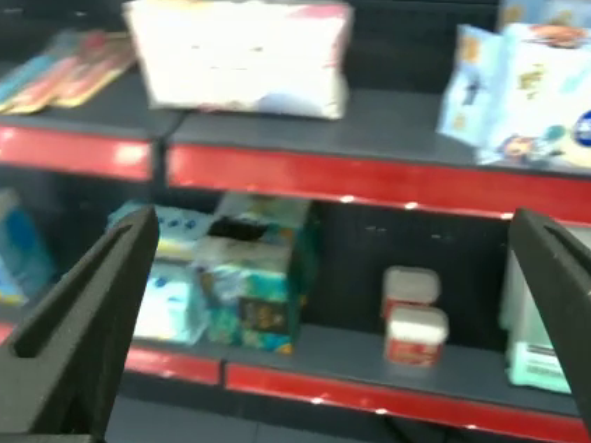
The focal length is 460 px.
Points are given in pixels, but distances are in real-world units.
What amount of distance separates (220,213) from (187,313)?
0.508 feet

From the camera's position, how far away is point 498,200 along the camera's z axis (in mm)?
406

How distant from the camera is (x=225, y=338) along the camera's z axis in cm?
69.7

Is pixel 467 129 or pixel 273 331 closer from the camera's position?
pixel 467 129

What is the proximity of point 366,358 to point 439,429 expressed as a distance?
1.318ft

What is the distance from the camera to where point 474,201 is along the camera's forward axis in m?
0.411

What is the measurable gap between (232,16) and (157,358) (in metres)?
0.503

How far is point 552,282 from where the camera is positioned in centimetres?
10.6

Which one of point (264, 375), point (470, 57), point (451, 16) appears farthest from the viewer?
point (264, 375)

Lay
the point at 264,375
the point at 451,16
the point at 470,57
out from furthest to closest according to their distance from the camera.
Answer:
the point at 264,375
the point at 451,16
the point at 470,57

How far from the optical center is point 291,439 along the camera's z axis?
3.028ft

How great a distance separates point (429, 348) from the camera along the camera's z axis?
25.80 inches

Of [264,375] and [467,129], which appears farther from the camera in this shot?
[264,375]

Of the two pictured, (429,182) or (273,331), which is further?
(273,331)

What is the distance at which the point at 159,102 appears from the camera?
19.00 inches

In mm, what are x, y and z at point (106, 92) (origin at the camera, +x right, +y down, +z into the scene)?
(-209, -142, 516)

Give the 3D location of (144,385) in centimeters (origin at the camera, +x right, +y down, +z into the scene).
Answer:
(-33.5, 36.5, 100.6)

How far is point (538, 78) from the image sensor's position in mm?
351

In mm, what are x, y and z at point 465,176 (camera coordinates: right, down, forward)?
(152, -39, 406)

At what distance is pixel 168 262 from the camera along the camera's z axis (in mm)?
739

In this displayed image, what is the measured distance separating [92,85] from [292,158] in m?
0.262

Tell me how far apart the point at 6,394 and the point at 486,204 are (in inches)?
15.88

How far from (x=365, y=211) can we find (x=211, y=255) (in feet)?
0.922
